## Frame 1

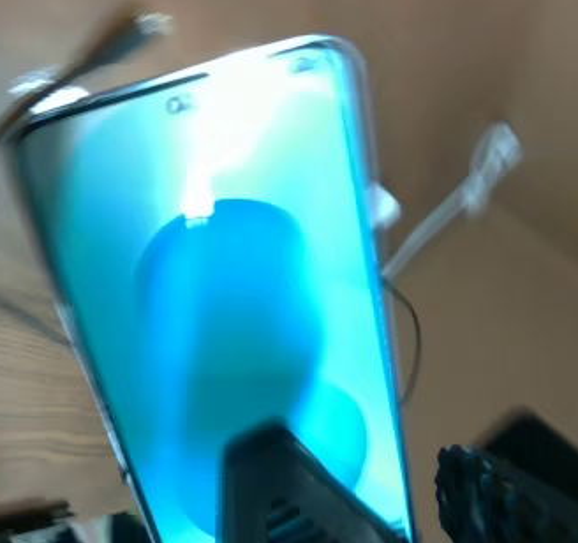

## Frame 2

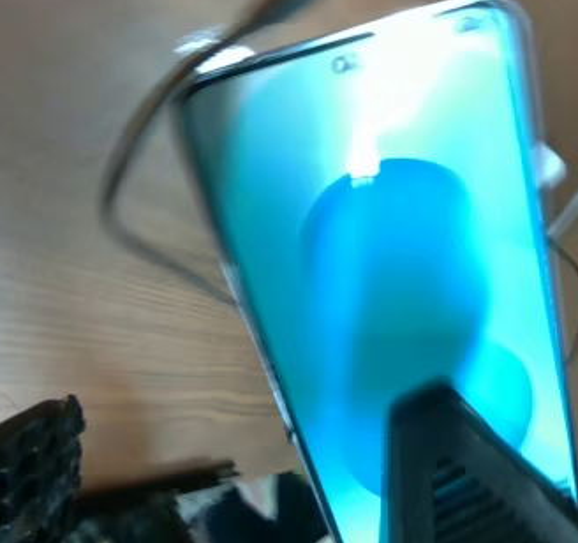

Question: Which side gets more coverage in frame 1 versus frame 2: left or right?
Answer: right

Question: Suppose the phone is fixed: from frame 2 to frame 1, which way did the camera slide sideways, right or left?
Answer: right

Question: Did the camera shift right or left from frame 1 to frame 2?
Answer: left

